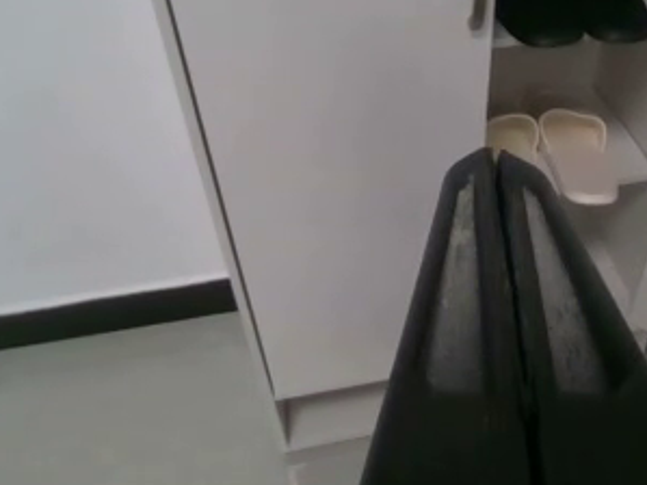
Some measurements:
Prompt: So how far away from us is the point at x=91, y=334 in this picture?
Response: About 116.0 centimetres

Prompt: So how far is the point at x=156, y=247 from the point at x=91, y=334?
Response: About 19.5 centimetres

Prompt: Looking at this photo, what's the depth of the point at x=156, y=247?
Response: About 107.0 centimetres

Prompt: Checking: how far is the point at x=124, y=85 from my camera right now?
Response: About 87.2 centimetres

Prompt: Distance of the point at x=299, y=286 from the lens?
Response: About 73.7 centimetres

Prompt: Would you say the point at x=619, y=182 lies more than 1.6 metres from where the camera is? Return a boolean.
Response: False

